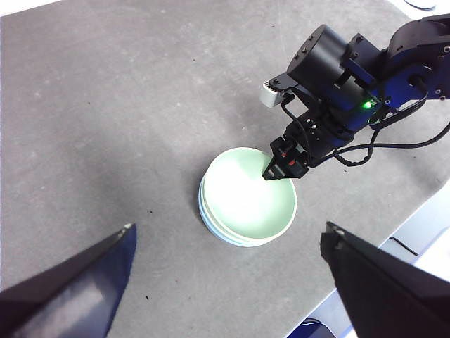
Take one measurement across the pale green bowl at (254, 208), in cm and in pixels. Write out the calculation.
Physical size ~ 15.1 cm
Edge pixels: (213, 160), (281, 233)
Apparent size = sqrt((281 - 213)**2 + (233 - 160)**2) = 100 px
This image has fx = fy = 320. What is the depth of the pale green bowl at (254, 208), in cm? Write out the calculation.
Depth = focal length * physical size / apparent size = 320 * 15.1 / 100 = 48.3 cm
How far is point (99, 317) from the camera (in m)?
0.10
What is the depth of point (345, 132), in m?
0.38
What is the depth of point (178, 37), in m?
0.71
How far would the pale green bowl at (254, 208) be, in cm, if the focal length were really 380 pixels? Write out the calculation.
Depth = focal length * physical size / apparent size = 380 * 15.1 / 100 = 57.4 cm
